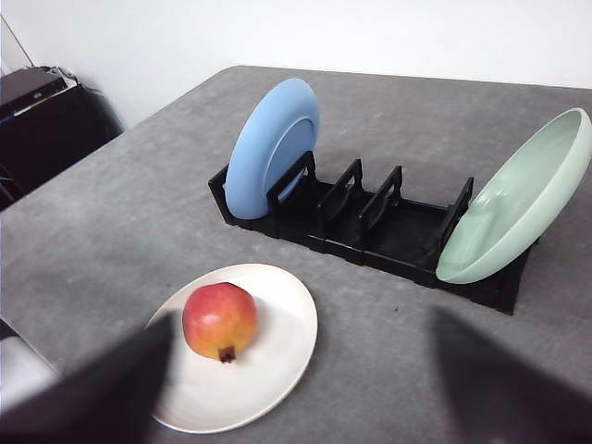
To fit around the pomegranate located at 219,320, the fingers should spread 7.5 centimetres.
